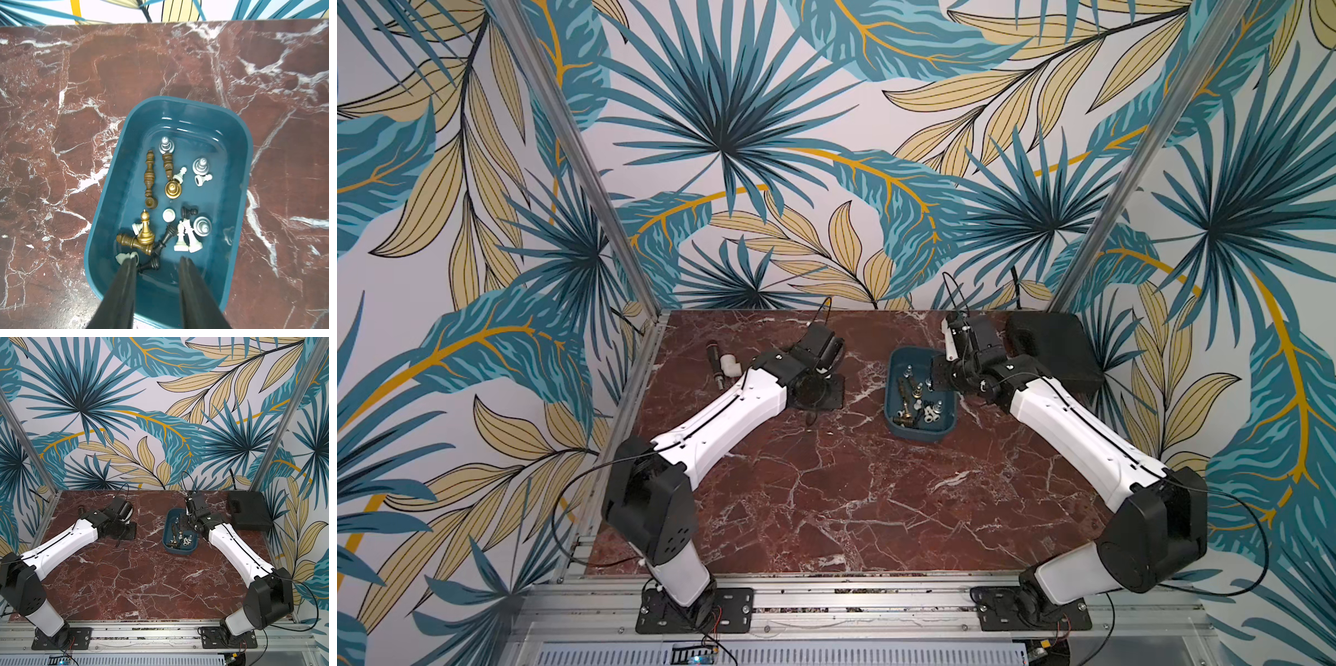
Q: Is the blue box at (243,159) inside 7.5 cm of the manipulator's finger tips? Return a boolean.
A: false
